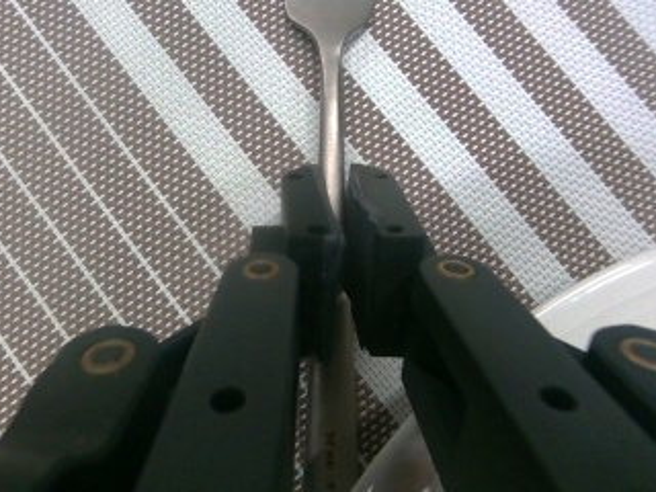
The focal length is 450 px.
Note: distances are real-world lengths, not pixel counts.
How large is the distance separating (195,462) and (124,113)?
97mm

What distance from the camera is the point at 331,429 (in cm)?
8.8

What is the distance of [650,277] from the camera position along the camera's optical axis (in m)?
0.074

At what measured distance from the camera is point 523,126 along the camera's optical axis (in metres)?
0.122

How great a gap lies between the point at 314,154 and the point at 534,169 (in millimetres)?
58

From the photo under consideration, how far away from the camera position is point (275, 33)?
118mm

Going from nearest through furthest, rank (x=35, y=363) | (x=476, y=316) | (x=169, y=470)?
1. (x=169, y=470)
2. (x=476, y=316)
3. (x=35, y=363)

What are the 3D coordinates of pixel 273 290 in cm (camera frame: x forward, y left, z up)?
(7.0, 0.9, -0.7)

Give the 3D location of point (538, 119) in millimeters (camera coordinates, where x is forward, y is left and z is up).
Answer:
(123, -56, 34)

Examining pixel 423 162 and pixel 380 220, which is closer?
pixel 380 220

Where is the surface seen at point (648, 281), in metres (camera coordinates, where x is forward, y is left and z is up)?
(0.074, -0.052, -0.006)

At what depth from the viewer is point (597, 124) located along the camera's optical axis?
0.407ft

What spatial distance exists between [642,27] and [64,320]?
173 millimetres

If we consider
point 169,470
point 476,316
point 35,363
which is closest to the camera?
point 169,470

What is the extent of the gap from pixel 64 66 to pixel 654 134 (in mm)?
160

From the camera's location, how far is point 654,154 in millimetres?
124

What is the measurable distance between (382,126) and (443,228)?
31 millimetres

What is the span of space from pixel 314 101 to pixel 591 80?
3.01 inches

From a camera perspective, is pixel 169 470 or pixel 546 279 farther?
pixel 546 279

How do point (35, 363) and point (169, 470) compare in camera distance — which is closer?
point (169, 470)

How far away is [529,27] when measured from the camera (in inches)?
4.93

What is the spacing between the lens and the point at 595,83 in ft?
0.411

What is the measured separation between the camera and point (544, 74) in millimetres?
124
